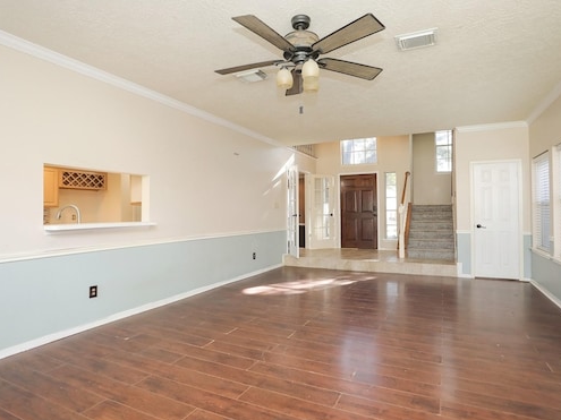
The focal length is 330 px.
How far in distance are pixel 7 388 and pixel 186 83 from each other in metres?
3.07

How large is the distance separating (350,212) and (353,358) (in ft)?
20.6

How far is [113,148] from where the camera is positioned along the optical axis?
3.55 metres

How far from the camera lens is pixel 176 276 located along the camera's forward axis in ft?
14.2

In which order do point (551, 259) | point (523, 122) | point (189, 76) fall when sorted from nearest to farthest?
point (189, 76)
point (551, 259)
point (523, 122)

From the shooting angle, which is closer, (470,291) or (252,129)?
(470,291)

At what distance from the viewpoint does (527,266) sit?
17.0ft

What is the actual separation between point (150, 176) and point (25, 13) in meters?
1.88

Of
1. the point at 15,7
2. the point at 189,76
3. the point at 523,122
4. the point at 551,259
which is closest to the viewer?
the point at 15,7

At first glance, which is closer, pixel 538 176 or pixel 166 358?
pixel 166 358

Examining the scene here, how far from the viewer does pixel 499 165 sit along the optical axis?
5.37m

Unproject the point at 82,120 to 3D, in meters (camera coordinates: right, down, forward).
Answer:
(-1.93, -0.87, 3.25)

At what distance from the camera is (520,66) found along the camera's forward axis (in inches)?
127

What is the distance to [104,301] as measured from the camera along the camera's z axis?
345 cm

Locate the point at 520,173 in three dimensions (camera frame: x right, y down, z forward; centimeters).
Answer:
(383, -58, 519)

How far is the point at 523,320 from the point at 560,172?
1949 millimetres

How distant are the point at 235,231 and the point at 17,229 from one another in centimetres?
310

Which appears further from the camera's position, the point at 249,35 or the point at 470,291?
the point at 470,291

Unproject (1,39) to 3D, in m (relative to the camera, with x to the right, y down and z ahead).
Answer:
(-2.23, -1.37, 2.69)

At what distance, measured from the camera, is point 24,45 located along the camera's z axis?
281cm

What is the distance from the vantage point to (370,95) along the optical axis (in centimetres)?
402

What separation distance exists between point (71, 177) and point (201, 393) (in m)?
3.84

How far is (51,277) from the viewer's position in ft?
9.86
